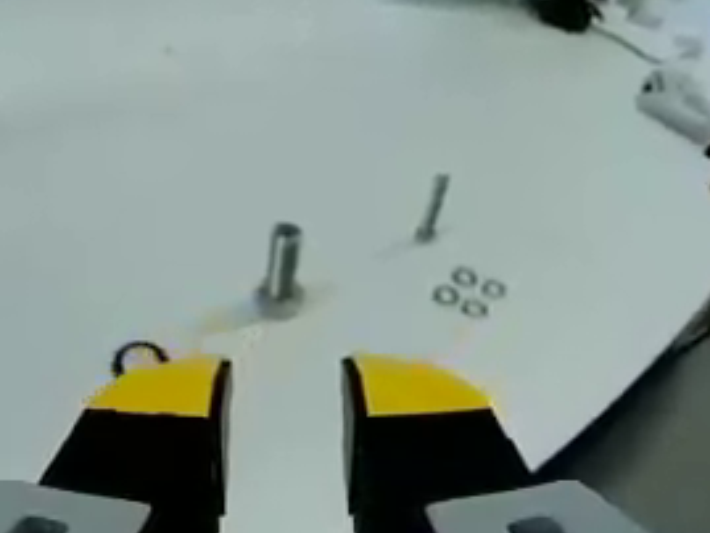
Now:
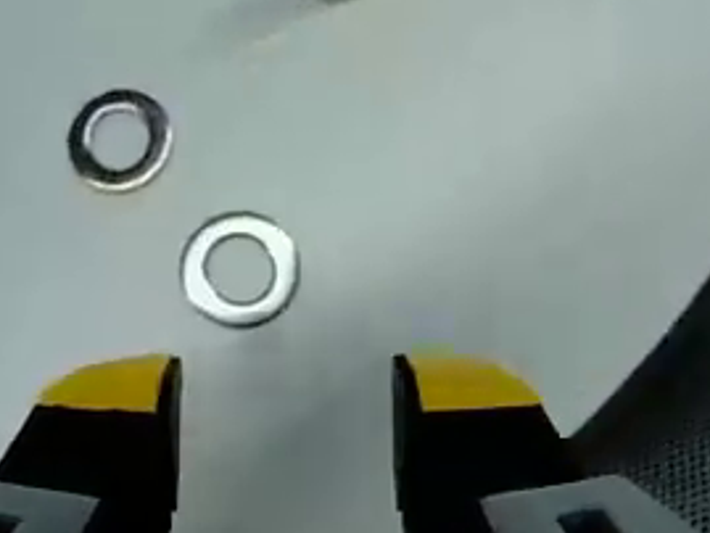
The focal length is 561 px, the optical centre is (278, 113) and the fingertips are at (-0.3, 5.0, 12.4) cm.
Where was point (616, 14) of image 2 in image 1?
[457, 337]
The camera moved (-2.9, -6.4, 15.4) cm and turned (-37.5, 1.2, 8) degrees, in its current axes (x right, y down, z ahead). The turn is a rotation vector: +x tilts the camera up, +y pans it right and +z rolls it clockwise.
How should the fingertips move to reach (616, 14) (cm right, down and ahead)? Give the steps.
Match in image 1: (457, 337)
Lens distortion: too large to triangulate
Estimated depth ≈ 20.9 cm
Right of the camera ≈ 14.7 cm
Down from the camera ≈ -4.3 cm
Offset = (right, down, depth) − fingertips = (14.7, -4.3, 20.9) − (-0.3, 5.0, 12.4) = (15.0, -9.3, 8.5) cm
If I closed now, would that point be between the fingertips? no
